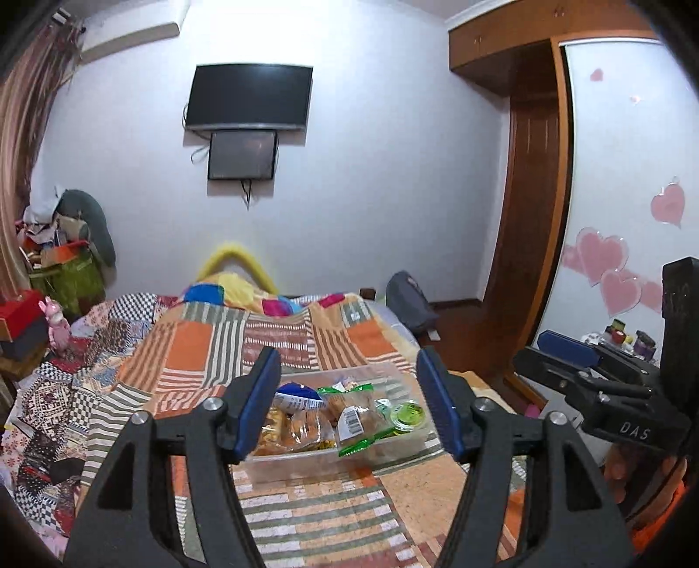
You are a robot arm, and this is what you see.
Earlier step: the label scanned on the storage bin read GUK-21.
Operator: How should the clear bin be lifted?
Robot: Keep it level, gripping both sides
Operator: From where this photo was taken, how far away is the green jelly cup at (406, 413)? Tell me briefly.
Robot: Looks like 33.1cm.
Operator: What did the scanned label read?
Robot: GUK-21
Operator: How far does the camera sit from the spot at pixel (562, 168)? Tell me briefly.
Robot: 90.1cm or so.
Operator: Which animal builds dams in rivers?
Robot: The beaver
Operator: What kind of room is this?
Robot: A bedroom
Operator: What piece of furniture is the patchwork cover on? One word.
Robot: Bed
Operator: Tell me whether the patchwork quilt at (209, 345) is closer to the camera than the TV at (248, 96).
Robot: yes
